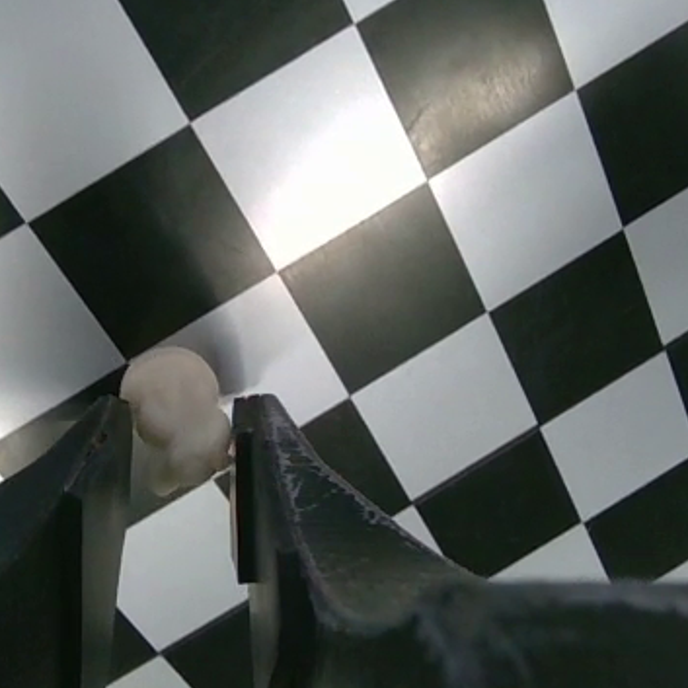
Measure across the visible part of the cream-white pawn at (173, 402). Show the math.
Physical span ≈ 2.5 cm
Edge pixels: (164, 347), (188, 485)
Span in pixels = √((188 - 164)² + (485 - 347)²) = 140 px
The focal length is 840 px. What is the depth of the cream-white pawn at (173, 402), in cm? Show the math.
Depth = focal length × physical span / span in pixels = 840 × 2.5 / 140 = 15.0 cm
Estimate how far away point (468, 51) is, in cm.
14.3
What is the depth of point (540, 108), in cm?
15.1
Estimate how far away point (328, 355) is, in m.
0.16
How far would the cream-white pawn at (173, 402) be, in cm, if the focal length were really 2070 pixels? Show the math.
Depth = focal length × physical span / span in pixels = 2070 × 2.5 / 140 = 37.0 cm
